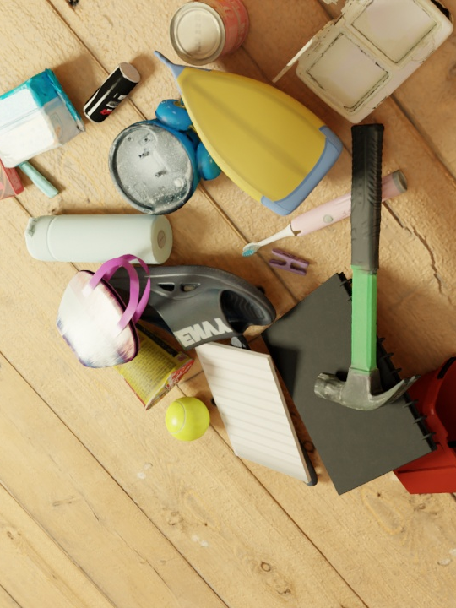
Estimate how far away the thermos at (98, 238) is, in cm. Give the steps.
Opposite edges: (25, 238), (173, 238)
Physical span parallel to the image plane ≈ 20.0 cm
Span in pixels = 173 − 25 = 148 px
Focal length ≈ 770 px
Distance from the camera = focal length × physical span ÷ span in pixels = 770 × 20.0 ÷ 148 = 104.1 cm
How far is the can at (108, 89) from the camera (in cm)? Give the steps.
Opposite edges: (135, 67), (88, 118)
Physical span parallel to the image plane ≈ 8.5 cm
Span in pixels = √((135 − 88)² + (118 − 67)²) = 69 px
Distance from the camera = focal length × physical span ÷ span in pixels = 770 × 8.5 ÷ 69 = 94.9 cm
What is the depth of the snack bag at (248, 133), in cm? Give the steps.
Opposite edges: (153, 52), (316, 184)
Physical span parallel to the image plane ≈ 22.3 cm
Span in pixels = √((316 − 153)² + (184 − 52)²) = 210 px
Distance from the camera = focal length × physical span ÷ span in pixels = 770 × 22.3 ÷ 210 = 81.8 cm
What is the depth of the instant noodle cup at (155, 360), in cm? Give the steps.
Opposite edges: (136, 325), (184, 375)
Physical span parallel to the image plane ≈ 10.0 cm
Span in pixels = √((184 − 136)² + (375 − 325)²) = 69 px
Distance from the camera = focal length × physical span ÷ span in pixels = 770 × 10.0 ÷ 69 = 111.6 cm
